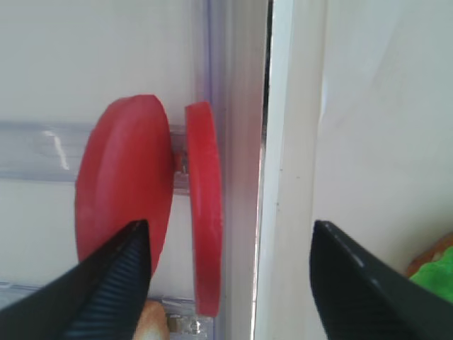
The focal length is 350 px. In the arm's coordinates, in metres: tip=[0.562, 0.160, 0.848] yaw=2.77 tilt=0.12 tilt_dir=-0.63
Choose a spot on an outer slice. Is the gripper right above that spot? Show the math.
Outer slice: at (122, 185)
Spot straight below the gripper: (230, 235)
Gap right in the picture ≈ -0.034 m
Gap up in the picture ≈ 0.019 m
Picture right, in the arm's axes = (cos(yaw), sin(yaw)) = (cos(2.77), sin(2.77)) = (-0.932, 0.363)
Picture up, in the arm's axes = (-sin(yaw), cos(yaw)) = (-0.363, -0.932)
Move = gap right × picture right + gap up × picture up = -0.034 × (-0.932, 0.363) + 0.019 × (-0.363, -0.932) = (0.025, -0.030) m
Goal = tip + move = (0.562, 0.160) + (0.025, -0.030) = (0.587, 0.130) m
Distance to move = √(0.025² + (-0.030)²) = 0.039 m
Lined up (within 0.02 m)? 0.039 ≥ 0.02, so no
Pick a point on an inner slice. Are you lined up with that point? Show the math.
Inner slice: at (204, 207)
Spot straight below the gripper: (230, 235)
Gap right in the picture ≈ -0.006 m
Gap up in the picture ≈ 0.018 m
Picture right, in the arm's axes = (cos(yaw), sin(yaw)) = (cos(2.77), sin(2.77)) = (-0.932, 0.363)
Picture up, in the arm's axes = (-sin(yaw), cos(yaw)) = (-0.363, -0.932)
Move = gap right × picture right + gap up × picture up = -0.006 × (-0.932, 0.363) + 0.018 × (-0.363, -0.932) = (-0.001, -0.019) m
Goal = tip + move = (0.562, 0.160) + (-0.001, -0.019) = (0.561, 0.141) m
Distance to move = √((-0.001)² + (-0.019)²) = 0.019 m
Lined up (within 0.02 m)? 0.019 < 0.02, so yes
